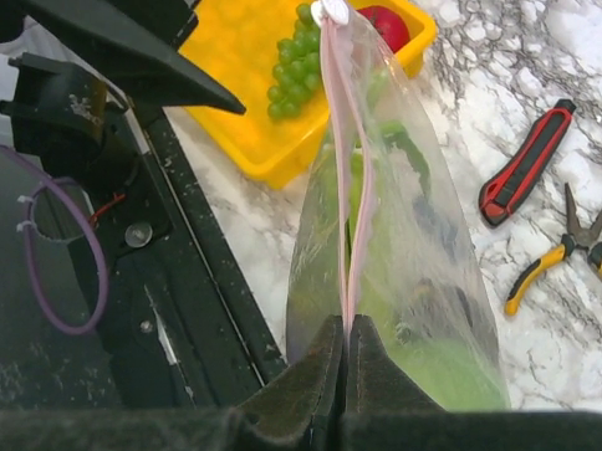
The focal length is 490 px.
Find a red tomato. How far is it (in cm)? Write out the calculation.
Position in the image: (386, 21)
Edge pixels: (372, 6), (405, 44)
Span in pixels = √((405 - 372)² + (44 - 6)²) = 50 px
Real span ≈ 5.3 cm
Distance = focal length × real span / span in pixels = 490 × 5.3 / 50 = 51.9 cm
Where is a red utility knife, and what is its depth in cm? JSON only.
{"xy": [508, 189], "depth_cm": 46.9}
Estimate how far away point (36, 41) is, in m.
0.633
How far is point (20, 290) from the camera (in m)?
0.513
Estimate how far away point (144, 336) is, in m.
0.479
